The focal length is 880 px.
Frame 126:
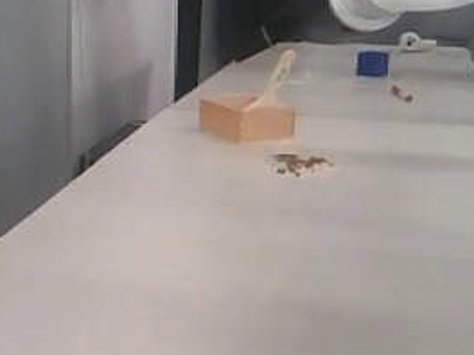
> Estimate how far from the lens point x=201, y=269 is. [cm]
93.8
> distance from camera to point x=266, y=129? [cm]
150.8
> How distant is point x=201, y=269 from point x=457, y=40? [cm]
225.3
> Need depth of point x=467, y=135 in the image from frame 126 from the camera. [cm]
160.9
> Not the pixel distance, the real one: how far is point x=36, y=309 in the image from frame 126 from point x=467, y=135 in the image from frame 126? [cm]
99.4
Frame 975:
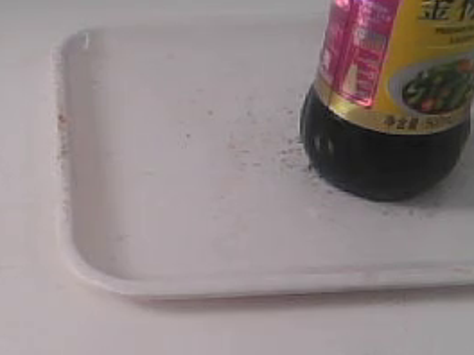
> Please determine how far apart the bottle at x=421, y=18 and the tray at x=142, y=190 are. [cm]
12.7
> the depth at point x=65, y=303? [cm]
31.8
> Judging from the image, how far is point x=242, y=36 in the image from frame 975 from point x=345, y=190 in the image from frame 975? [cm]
13.1
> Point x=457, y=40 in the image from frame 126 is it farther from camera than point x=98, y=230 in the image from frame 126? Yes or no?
yes
